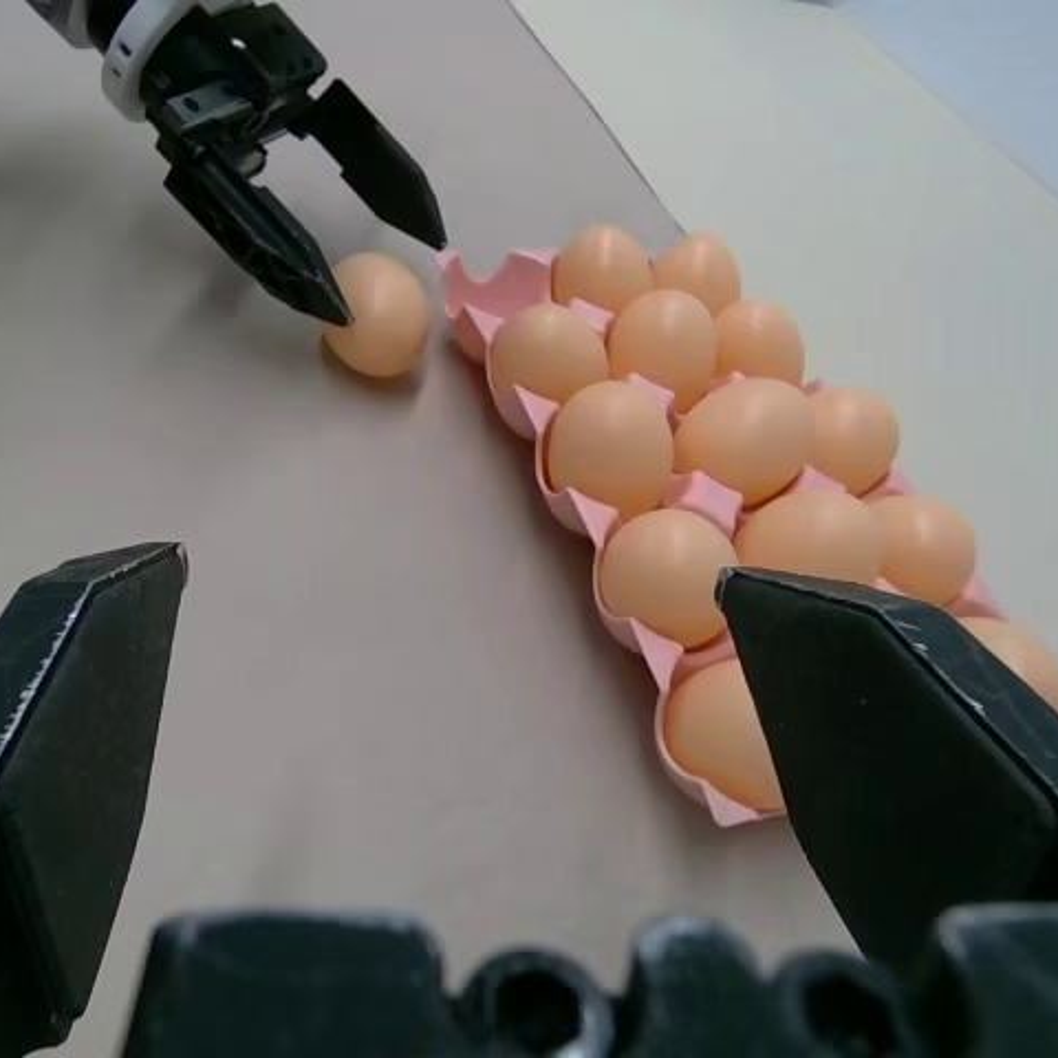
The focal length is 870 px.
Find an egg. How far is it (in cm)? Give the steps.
Pixel: (378, 311)
Edges: (369, 377), (389, 257)
Size in the image = √((389 − 369)² + (377 − 257)²) = 122 px
Real size ≈ 4.5 cm
Depth = focal length × real size / size in the image = 870 × 4.5 / 122 = 32.1 cm
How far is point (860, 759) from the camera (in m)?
0.076
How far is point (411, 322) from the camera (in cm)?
30.4
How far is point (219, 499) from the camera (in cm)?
26.8
